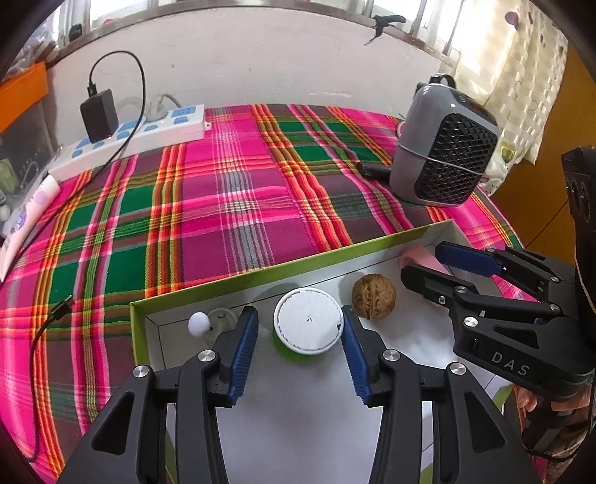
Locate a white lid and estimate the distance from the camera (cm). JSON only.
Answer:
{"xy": [308, 325], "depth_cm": 10.3}

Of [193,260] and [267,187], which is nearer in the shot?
[193,260]

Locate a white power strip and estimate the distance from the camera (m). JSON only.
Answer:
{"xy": [138, 137], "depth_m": 0.204}

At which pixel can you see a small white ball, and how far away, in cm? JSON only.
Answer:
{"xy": [197, 322], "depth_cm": 10.4}

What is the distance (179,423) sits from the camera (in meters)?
0.045

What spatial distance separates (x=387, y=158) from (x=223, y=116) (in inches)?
9.77

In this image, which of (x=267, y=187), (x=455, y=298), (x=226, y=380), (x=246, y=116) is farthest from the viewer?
(x=246, y=116)

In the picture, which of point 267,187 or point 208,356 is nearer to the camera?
point 208,356

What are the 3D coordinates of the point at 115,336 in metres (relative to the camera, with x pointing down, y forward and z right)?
(0.054, 0.107, -0.119)

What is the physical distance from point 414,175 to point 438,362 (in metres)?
0.162

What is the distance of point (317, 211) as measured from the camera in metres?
0.195

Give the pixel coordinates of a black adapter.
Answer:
(99,114)

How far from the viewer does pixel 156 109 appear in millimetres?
216

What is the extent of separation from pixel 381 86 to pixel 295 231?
48.1 cm

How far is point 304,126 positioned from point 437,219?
222 millimetres

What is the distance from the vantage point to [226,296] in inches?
4.69

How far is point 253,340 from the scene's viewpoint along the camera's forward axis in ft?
0.349

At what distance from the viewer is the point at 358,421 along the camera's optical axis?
104mm

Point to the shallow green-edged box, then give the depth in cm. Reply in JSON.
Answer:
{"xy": [209, 286], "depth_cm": 10.6}

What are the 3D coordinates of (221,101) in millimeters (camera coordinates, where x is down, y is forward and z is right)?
(-292, 352, -146)

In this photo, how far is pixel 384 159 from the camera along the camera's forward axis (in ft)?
0.903

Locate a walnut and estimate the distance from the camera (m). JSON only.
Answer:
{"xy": [373, 296], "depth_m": 0.127}

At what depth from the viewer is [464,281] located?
106mm
